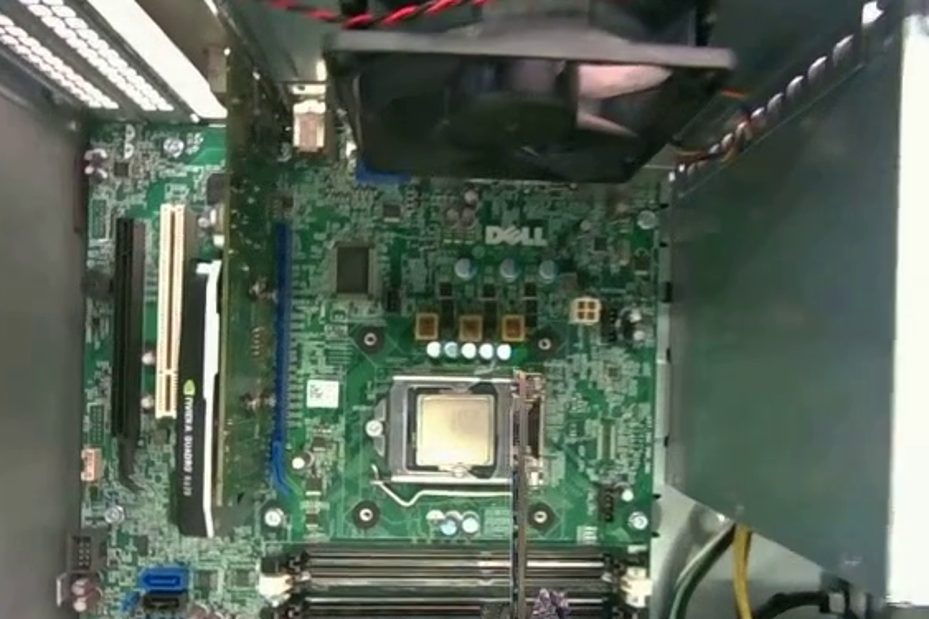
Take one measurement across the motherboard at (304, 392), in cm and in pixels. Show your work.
Actual span ≈ 24.3 cm
Endpoints: (84, 379), (652, 414)
Apparent span = √((652 − 84)² + (414 − 379)²) = 569 px
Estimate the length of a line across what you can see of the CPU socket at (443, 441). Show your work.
Actual span ≈ 4.5 cm
Endpoints: (443, 377), (443, 482)
Apparent span = 482 − 377 = 105 px
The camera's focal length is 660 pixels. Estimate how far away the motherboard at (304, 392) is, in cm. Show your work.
Depth = focal length × actual span / apparent span = 660 × 24.3 / 569 = 28.2 cm
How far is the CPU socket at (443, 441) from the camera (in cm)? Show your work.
Depth = focal length × actual span / apparent span = 660 × 4.5 / 105 = 28.3 cm
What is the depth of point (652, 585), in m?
0.30
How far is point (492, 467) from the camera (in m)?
0.28
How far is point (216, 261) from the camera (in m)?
0.21
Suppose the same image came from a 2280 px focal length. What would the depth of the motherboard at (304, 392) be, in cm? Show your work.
Depth = focal length × actual span / apparent span = 2280 × 24.3 / 569 = 97.4 cm
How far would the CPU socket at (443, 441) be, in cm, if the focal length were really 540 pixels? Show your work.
Depth = focal length × actual span / apparent span = 540 × 4.5 / 105 = 23.1 cm
